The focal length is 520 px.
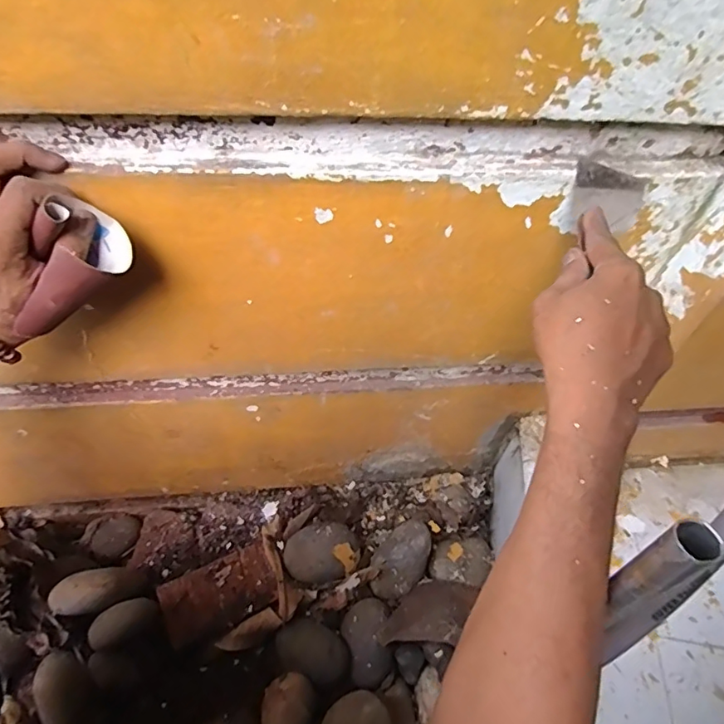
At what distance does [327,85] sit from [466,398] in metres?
0.44

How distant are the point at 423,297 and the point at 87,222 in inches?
11.98

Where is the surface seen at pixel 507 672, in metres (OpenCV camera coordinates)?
(0.080, 0.171, 0.286)

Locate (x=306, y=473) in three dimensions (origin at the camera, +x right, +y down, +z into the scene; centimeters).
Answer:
(-8.5, 17.2, 79.8)

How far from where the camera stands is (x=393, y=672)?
0.66 metres

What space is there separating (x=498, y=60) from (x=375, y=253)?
0.18 meters

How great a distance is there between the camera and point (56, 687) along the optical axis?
628 millimetres

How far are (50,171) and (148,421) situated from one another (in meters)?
0.34

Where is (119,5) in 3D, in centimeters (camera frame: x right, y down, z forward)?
(-14.3, -21.0, 30.6)

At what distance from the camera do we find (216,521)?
801mm

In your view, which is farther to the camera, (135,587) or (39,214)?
(135,587)

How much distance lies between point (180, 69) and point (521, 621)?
0.40m

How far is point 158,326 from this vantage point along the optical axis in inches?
20.27

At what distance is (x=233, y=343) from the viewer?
54.9cm

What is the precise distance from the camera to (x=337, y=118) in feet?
1.25

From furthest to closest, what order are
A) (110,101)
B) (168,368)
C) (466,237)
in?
(168,368)
(466,237)
(110,101)

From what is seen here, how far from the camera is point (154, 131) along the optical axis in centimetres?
38.5

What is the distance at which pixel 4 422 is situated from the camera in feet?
2.01

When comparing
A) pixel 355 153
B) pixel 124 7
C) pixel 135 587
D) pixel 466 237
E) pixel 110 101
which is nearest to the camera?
pixel 124 7

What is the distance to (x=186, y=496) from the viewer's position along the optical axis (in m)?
0.83

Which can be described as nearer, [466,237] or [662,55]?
[662,55]

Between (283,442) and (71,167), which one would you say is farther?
(283,442)

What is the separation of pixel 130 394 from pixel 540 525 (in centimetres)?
49.1
